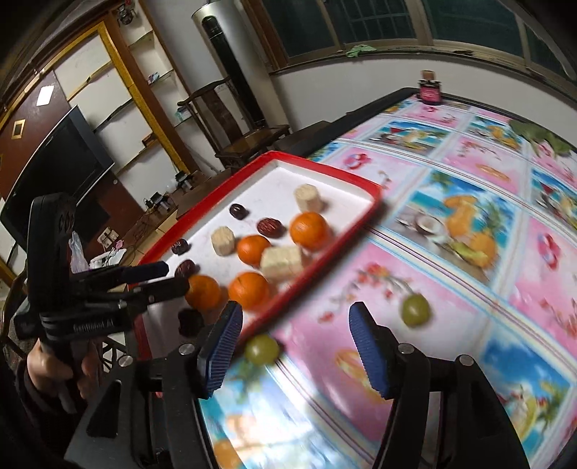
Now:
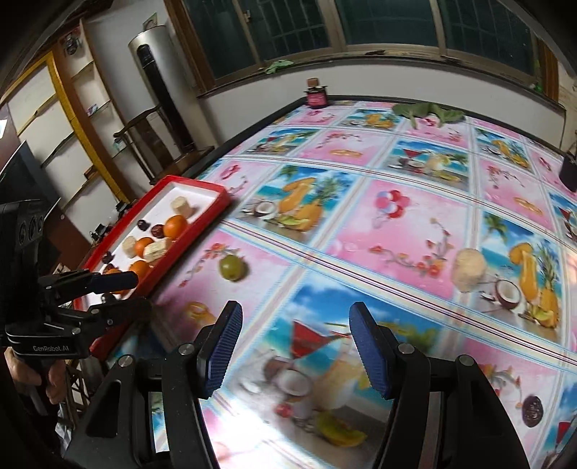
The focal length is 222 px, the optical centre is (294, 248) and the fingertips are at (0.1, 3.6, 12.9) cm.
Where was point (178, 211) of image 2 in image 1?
[307, 206]
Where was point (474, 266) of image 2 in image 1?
out of view
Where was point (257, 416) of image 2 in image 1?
out of view
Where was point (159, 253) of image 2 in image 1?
[289, 268]
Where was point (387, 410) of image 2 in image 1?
out of view
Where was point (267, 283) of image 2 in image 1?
[456, 336]
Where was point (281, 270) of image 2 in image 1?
[468, 319]
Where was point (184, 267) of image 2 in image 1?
[324, 292]
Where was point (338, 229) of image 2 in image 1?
[516, 274]
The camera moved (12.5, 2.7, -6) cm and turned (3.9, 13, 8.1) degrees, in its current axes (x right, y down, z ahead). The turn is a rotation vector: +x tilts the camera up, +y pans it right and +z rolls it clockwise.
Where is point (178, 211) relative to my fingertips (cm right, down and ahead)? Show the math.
In image 1: (307, 206)
Lens distortion: too large to triangulate
Depth by eye ≈ 29.1 cm
Right of the camera ≈ -17.1 cm
Down from the camera ≈ -5.3 cm
Offset = (right, down, depth) − fingertips = (-17.1, -5.3, 29.1) − (0.1, 3.6, 12.9) = (-17.2, -8.9, 16.2) cm
If I closed now, would that point be between the fingertips? no
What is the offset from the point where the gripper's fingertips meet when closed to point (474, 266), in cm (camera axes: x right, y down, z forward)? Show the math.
In image 1: out of view, so can't triangulate
Depth by eye ≈ 13.2 cm
Right of the camera ≈ 14.2 cm
Down from the camera ≈ 1.4 cm
Offset = (right, down, depth) − fingertips = (14.2, 1.4, 13.2) − (0.1, 3.6, 12.9) = (14.1, -2.2, 0.3) cm
If I closed now, would that point be between the fingertips? no
